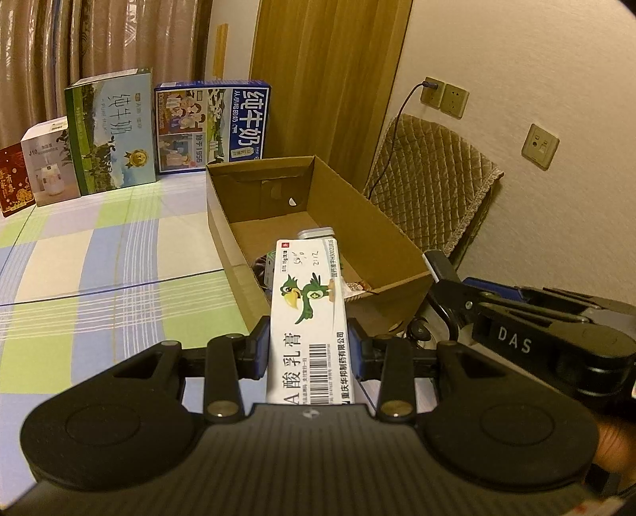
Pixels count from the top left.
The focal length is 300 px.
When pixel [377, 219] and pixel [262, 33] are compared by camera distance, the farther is pixel [262, 33].
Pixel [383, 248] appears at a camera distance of 43.3 centimeters.
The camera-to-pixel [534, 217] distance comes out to 58.6 centimeters.
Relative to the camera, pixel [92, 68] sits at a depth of 92.9 centimeters.
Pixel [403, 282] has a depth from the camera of 31.8 centimeters.
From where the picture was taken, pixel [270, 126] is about 81.0 centimeters away.
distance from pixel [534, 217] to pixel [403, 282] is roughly 54.2 centimeters
